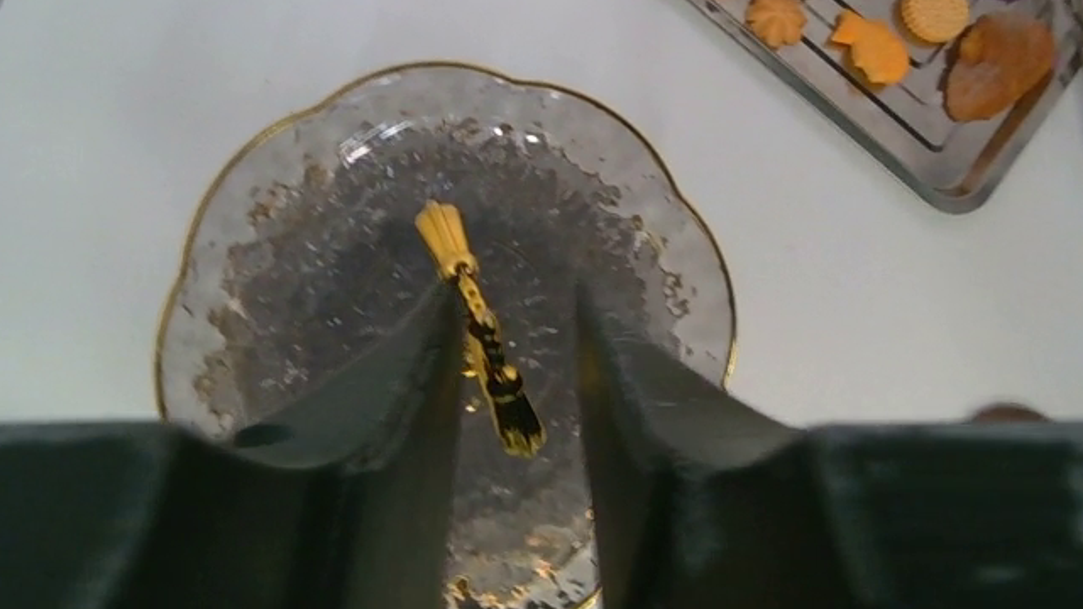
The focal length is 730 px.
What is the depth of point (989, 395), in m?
0.474
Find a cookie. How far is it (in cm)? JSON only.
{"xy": [933, 0], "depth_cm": 52.0}
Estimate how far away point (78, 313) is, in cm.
41.9
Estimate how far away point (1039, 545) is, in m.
0.031
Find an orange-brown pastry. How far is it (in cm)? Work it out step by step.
Location: (1009, 43)
Opposite edges: (947, 103), (1042, 24)
Size in the image = sqrt((1042 - 947)**2 + (103 - 24)**2) = 124 px
Real size ~ 8.8 cm
Distance from the camera = focal length * real size / size in the image = 730 * 8.8 / 124 = 51.8 cm
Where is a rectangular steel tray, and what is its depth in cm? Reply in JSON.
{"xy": [948, 158], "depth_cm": 50.8}
